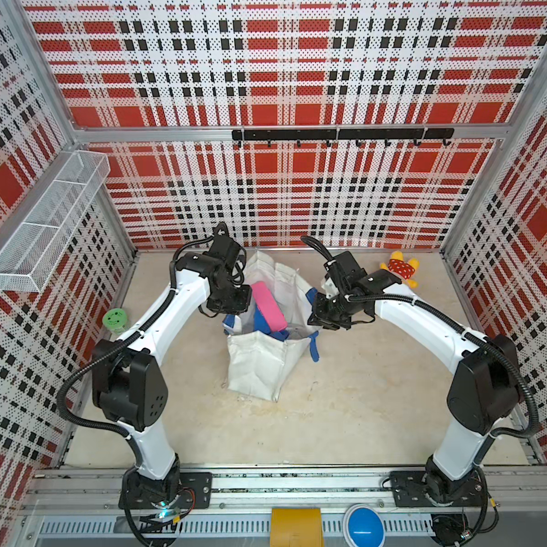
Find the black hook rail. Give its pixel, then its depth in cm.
(350, 136), 92.6 cm
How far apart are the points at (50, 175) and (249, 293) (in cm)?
56.6
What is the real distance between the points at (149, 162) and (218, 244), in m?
0.480
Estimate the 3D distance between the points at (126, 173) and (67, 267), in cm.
33.4
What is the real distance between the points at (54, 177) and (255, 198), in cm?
56.0
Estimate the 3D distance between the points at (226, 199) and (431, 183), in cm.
66.5
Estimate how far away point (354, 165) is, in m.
1.019
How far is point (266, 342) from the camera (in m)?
0.750
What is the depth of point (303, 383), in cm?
90.8
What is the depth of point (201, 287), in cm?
58.8
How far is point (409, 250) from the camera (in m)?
1.271
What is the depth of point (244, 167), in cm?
102.1
